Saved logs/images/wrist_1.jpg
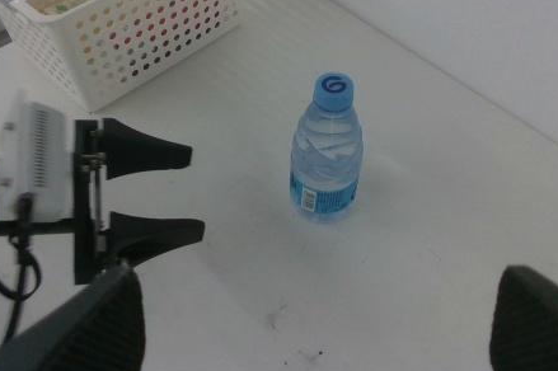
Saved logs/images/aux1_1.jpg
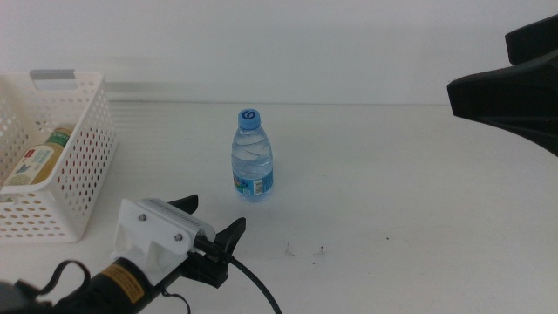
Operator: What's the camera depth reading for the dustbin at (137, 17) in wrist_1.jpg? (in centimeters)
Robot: 59.6
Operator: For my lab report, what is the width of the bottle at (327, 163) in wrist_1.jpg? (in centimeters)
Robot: 6.1
